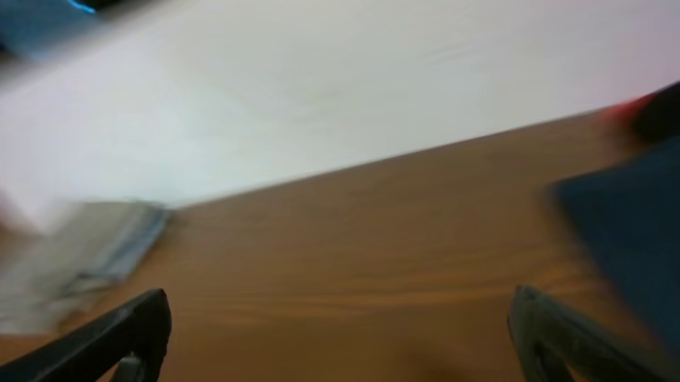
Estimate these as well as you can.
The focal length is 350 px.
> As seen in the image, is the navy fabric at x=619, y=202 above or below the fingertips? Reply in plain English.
The navy fabric at x=619, y=202 appears above the fingertips in the image.
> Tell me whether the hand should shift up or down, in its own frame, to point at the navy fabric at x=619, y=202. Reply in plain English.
To aim directly at the navy fabric at x=619, y=202, the end effector must shift, in its own frame, down.
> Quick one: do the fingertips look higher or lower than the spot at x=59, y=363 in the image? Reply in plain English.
In the image, the fingertips appear higher than the spot at x=59, y=363.
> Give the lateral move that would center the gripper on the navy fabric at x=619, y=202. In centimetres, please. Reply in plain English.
The off-center distance of the navy fabric at x=619, y=202 from the gripper centerline is 27.9 cm to the right.
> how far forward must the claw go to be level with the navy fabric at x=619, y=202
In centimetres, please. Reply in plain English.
In the pointing direction, the distance still to close between the jaws and the navy fabric at x=619, y=202 is 23.3 cm.
